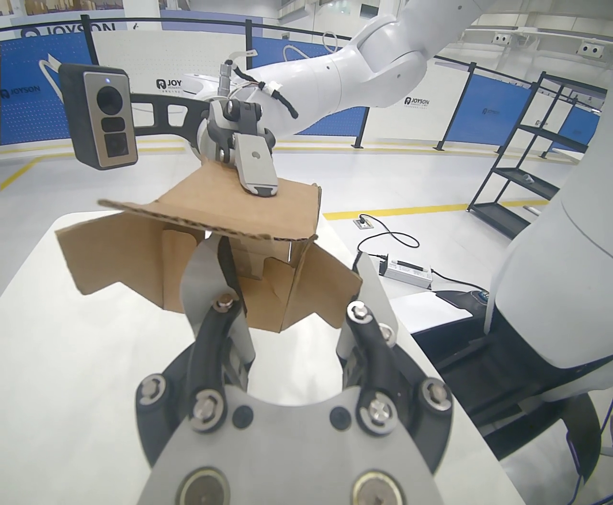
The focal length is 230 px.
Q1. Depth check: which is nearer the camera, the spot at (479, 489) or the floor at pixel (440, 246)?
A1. The spot at (479, 489).

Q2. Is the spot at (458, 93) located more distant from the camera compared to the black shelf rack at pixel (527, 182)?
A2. yes

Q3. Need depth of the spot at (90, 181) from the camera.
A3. Maybe 185.0 cm.

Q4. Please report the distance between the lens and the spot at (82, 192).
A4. 169.3 cm.

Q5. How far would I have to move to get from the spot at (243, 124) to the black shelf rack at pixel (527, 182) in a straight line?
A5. The distance is about 235.2 cm.

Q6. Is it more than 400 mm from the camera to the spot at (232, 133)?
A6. no

